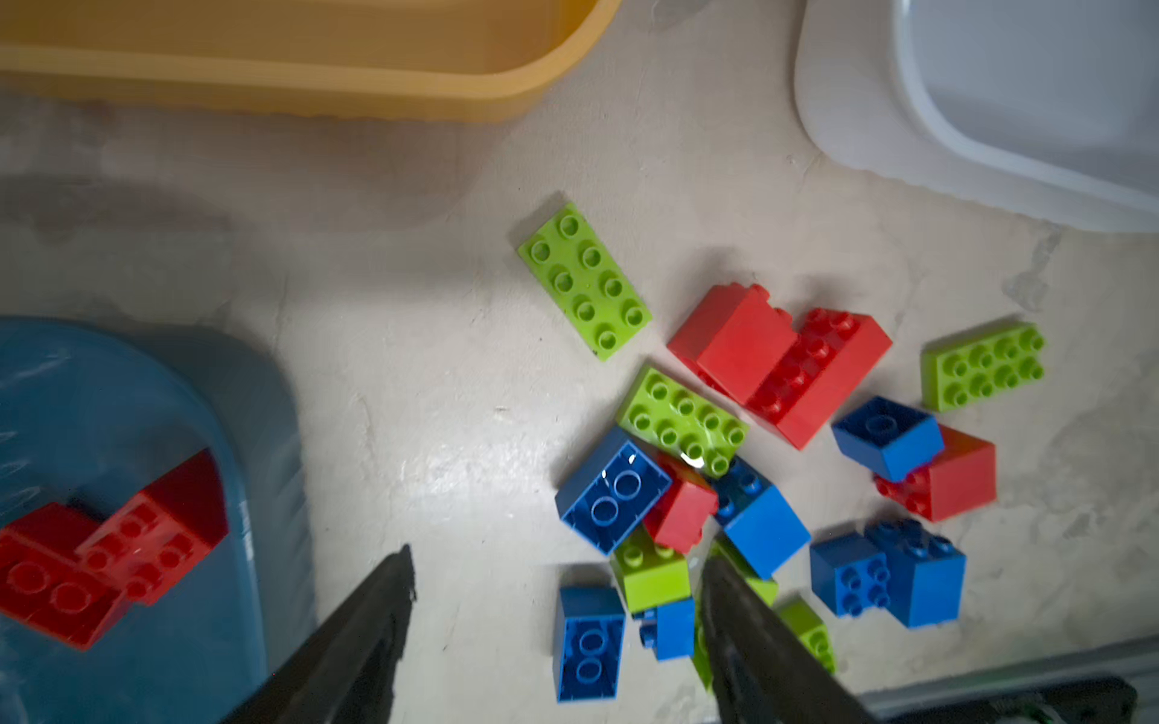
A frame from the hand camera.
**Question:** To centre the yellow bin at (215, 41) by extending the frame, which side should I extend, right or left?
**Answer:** Left.

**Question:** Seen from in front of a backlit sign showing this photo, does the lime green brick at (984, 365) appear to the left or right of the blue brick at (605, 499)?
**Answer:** Right.

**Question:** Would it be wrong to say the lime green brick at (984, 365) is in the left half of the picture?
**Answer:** Yes.

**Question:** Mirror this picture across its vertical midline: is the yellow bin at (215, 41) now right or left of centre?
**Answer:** Right.

